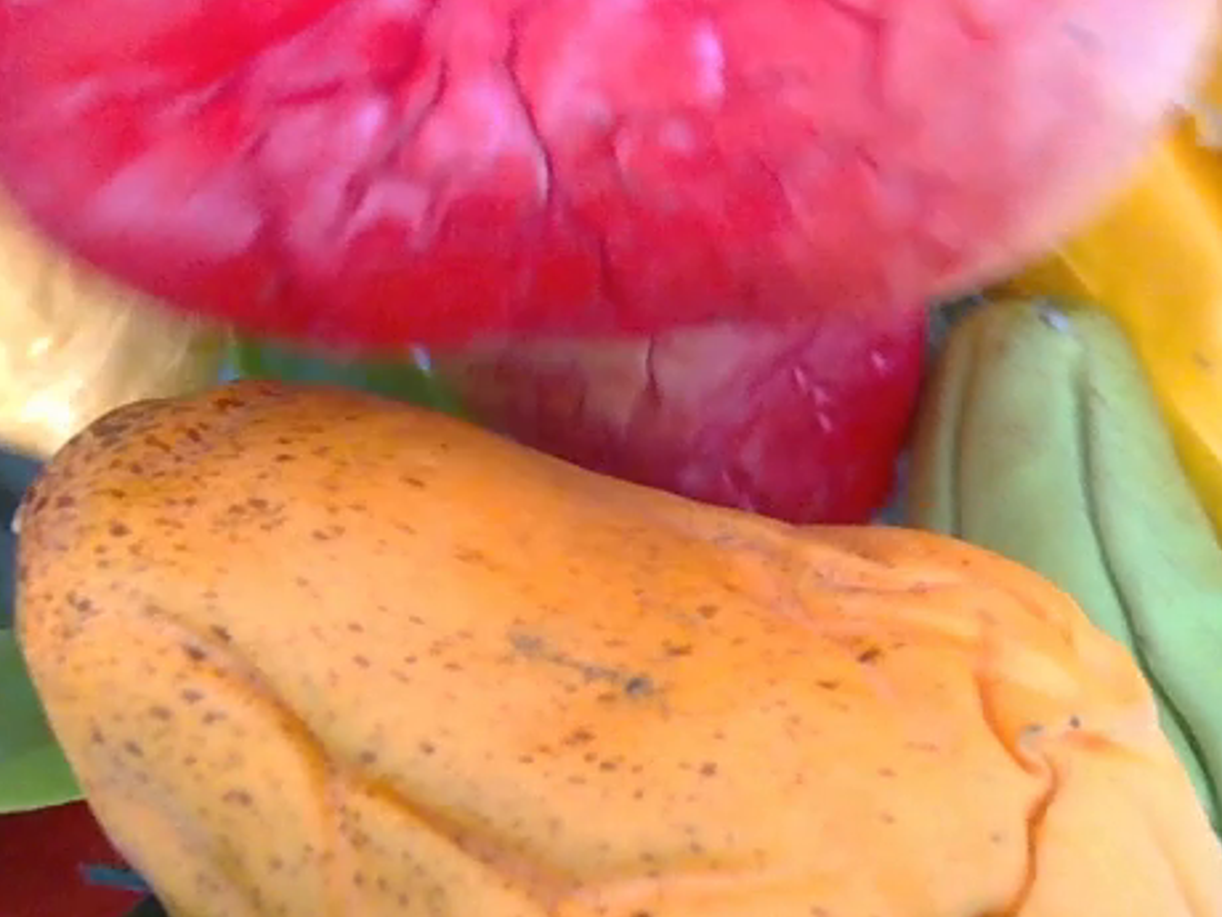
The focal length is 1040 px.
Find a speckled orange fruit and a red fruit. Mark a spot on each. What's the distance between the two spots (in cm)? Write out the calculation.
Speckled orange fruit: at (614, 745), depth ≈ 6.3 cm
Red fruit: at (561, 51), depth ≈ 6.5 cm
Difference in the image plane ≈ 4.3 cm
Depth difference = 6.5 − 6.3 = 0.2 cm
Total distance = √(difference in the image plane² + depth difference²) = √(4.3² + 0.2²) = 4.3 cm
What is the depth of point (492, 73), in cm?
6.6
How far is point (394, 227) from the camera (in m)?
0.07
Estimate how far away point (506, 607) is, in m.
0.07
